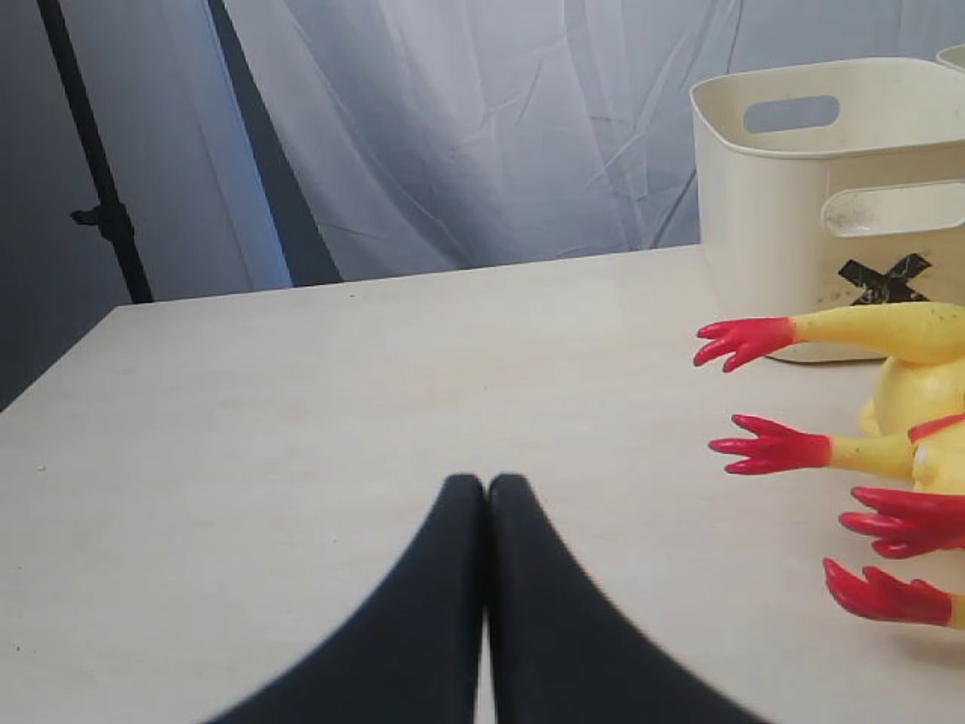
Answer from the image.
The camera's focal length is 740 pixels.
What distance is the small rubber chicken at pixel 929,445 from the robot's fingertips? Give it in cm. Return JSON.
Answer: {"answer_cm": 24.9}
